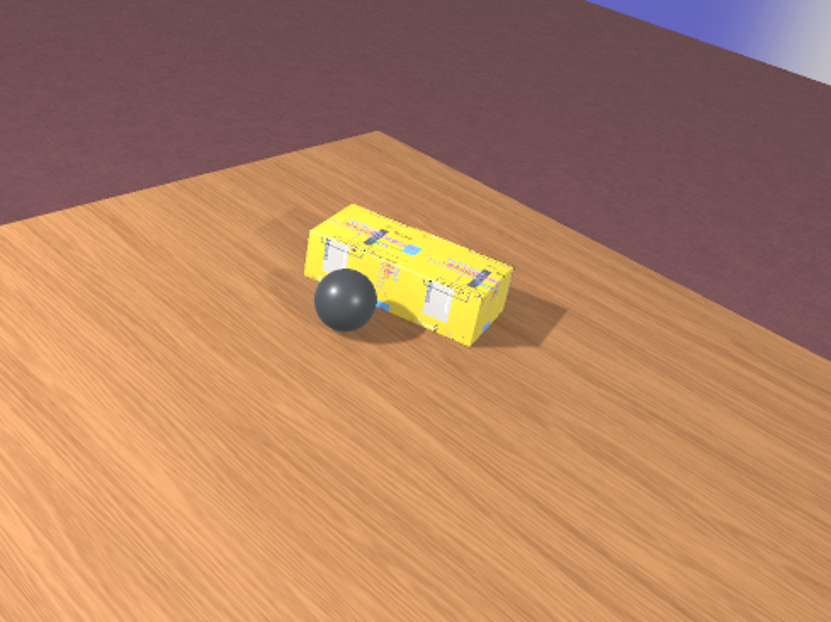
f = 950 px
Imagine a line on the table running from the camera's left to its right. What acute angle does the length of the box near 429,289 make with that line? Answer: 27°
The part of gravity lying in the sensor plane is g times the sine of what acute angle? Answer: 58°
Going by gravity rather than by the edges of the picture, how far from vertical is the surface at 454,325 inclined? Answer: 0°
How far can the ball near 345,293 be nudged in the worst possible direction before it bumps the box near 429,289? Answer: 1.6cm
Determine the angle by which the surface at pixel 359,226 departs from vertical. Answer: 90°
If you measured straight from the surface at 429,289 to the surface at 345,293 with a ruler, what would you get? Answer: 6.0cm
